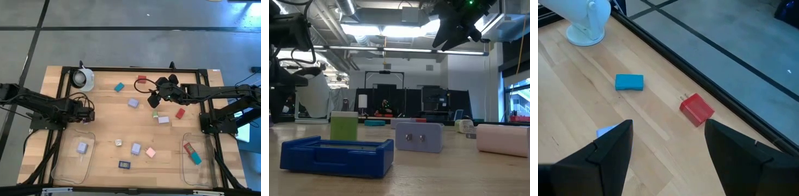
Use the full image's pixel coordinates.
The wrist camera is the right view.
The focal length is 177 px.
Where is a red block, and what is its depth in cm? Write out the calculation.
Location: (697, 109)
Edges: (687, 117), (705, 101)
Size in pixels = sqrt((705 - 687)^2 + (117 - 101)^2) = 24 px
Actual size ≈ 5.0 cm
Distance = focal length * actual size / size in pixels = 177 * 5.0 / 24 = 36.9 cm
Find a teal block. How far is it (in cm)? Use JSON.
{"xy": [628, 81], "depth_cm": 39.8}
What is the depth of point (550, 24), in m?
0.513
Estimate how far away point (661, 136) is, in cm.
34.7
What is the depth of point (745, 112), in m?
0.377
